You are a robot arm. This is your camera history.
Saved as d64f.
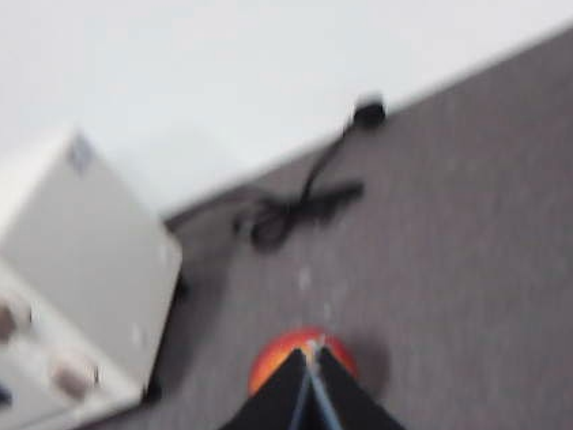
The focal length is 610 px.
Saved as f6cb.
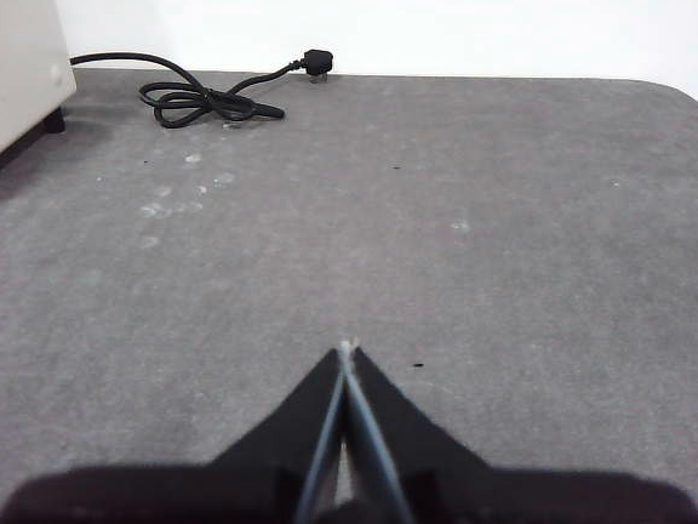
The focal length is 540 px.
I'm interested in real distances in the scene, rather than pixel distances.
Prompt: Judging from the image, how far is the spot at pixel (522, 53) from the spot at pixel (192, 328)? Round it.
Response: around 58 cm

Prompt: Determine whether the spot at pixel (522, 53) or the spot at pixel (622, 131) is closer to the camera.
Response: the spot at pixel (622, 131)

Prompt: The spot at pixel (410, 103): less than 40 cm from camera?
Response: nope

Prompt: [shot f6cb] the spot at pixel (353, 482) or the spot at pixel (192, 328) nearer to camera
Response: the spot at pixel (353, 482)

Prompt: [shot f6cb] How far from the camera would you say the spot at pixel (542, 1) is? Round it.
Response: around 66 cm

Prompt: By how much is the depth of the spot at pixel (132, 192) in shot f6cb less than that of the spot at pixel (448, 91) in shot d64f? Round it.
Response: 28 cm

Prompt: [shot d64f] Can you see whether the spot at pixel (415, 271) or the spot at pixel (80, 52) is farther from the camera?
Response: the spot at pixel (80, 52)

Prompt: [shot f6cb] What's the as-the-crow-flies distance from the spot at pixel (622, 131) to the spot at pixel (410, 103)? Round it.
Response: around 23 cm

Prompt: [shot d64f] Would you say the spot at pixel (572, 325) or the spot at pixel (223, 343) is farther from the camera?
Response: the spot at pixel (223, 343)

